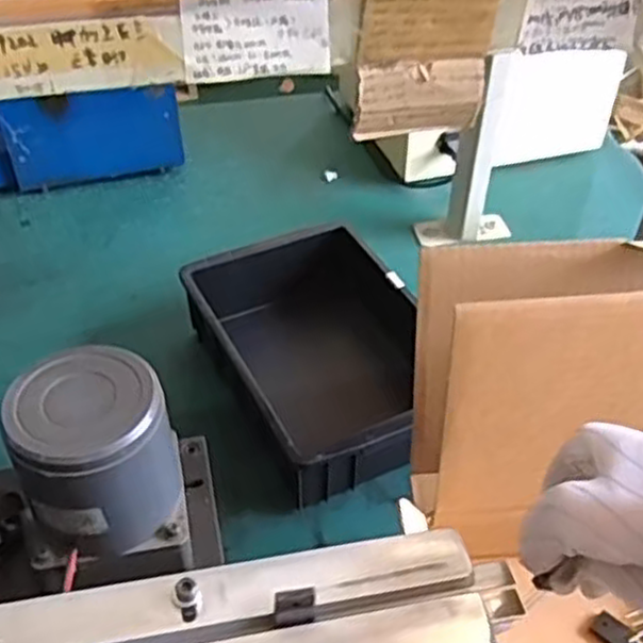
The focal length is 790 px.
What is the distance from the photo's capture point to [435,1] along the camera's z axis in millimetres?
464

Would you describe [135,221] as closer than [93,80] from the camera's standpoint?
No

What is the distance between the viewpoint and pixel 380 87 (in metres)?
0.493

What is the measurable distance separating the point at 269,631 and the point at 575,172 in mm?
990

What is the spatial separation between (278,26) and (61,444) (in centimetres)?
26.1

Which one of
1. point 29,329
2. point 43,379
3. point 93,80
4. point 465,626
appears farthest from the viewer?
point 29,329

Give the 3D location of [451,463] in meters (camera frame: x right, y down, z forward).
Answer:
(0.071, 0.078, 0.430)

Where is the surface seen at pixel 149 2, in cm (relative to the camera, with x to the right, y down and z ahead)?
(-9.2, -17.0, 42.8)

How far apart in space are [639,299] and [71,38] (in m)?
0.327

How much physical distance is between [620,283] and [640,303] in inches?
3.17

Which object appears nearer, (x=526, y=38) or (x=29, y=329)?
(x=526, y=38)

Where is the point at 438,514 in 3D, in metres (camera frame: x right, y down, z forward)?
(0.067, 0.111, 0.451)

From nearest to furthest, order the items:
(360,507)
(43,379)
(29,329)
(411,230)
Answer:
(43,379) < (360,507) < (29,329) < (411,230)

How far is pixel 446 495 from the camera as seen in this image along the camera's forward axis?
0.444 m

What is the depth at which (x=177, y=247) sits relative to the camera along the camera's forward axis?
1008 millimetres

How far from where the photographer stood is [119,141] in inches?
42.39

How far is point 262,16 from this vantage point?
449 mm

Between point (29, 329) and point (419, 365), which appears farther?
point (29, 329)

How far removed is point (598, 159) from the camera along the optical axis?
1165 mm

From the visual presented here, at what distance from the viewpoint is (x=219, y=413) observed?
793mm

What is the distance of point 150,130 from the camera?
1.082m

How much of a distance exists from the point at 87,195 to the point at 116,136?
8.9cm

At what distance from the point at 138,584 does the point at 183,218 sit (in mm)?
793
